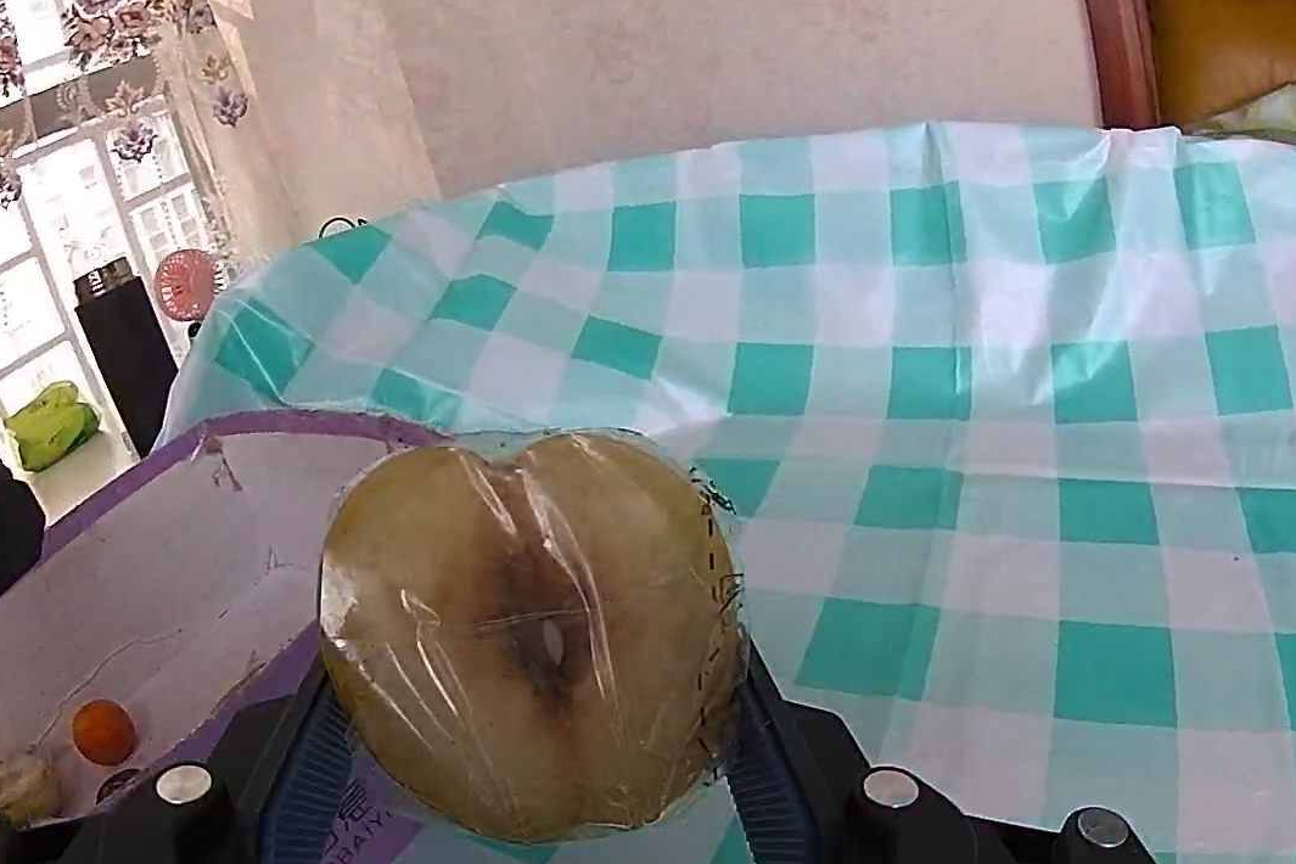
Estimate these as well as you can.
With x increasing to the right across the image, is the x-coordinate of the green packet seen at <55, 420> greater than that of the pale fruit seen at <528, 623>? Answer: No.
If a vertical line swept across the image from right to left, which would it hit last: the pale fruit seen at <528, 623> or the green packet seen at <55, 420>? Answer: The green packet.
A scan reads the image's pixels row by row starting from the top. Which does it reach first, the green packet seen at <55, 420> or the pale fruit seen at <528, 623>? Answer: The green packet.
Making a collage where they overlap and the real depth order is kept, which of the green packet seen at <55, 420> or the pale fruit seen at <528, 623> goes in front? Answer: The pale fruit.
